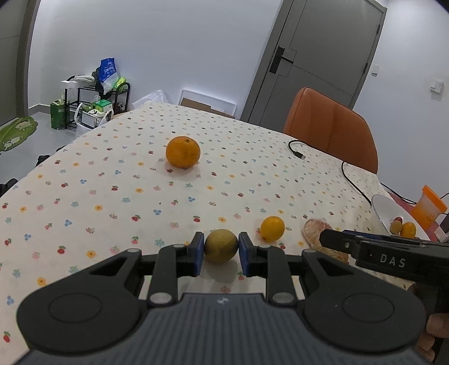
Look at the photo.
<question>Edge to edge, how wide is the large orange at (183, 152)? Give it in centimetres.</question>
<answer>roughly 4.3 cm</answer>
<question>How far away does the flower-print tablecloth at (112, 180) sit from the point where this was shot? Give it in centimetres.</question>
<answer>roughly 19.9 cm</answer>
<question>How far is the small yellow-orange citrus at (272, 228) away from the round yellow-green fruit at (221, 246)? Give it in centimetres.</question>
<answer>roughly 7.1 cm</answer>
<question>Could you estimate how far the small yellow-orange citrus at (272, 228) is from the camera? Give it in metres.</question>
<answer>roughly 0.190 m</answer>
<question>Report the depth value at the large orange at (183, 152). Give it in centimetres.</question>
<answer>roughly 23.9 cm</answer>
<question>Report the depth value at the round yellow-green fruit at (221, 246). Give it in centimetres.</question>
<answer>roughly 13.7 cm</answer>
